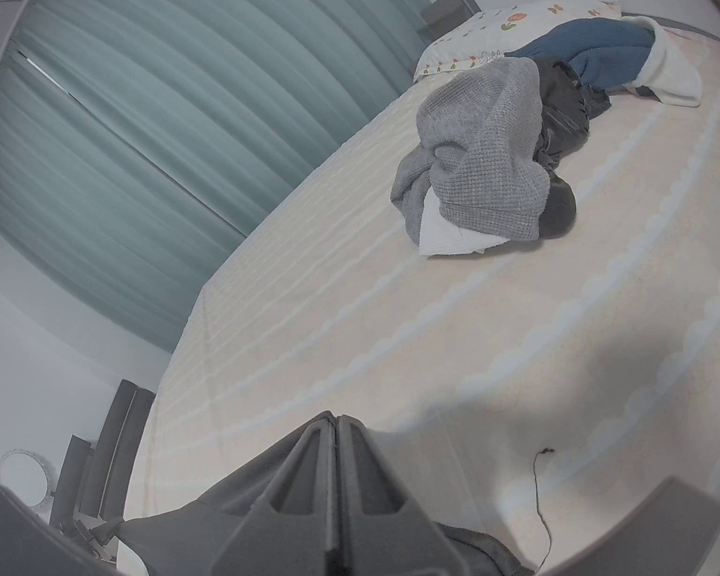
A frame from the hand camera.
how far apart the spot at [500, 174] and the spot at [203, 129]
A) 30.4 in
B) 57.2 in
B
what depth is the spot at [515, 411] at
A) 8.9 in
B) 15.0 in
C) 5.3 in
D) 3.1 in
C
i need the depth for the spot at [501, 198]
A) 6.2 in
B) 3.0 in
A
Depth comparison between the spot at [203, 129] and the spot at [500, 174]: which is farther?
A) the spot at [203, 129]
B) the spot at [500, 174]
A
The spot at [515, 411] is how far from the spot at [501, 198]?
A) 3.2 in
B) 5.7 in
B
How far away does the spot at [168, 410] sit from the point where this was shot?
A) 43.3 in
B) 20.6 in
B
How far away does the spot at [207, 479] sit from the point where this was shot?
A) 20.9 in
B) 10.1 in
C) 43.1 in
B
